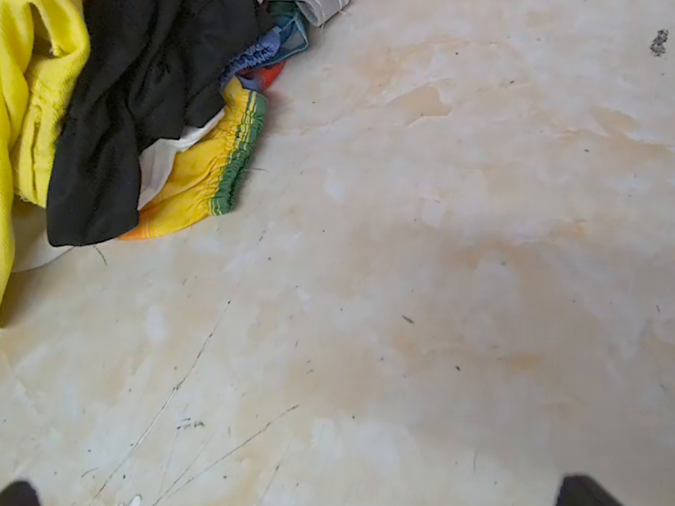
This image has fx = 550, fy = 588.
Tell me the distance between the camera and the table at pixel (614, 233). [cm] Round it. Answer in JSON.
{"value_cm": 29}

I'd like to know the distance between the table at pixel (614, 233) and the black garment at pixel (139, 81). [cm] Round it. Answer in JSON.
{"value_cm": 28}

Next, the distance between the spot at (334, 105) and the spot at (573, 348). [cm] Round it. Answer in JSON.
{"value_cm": 21}

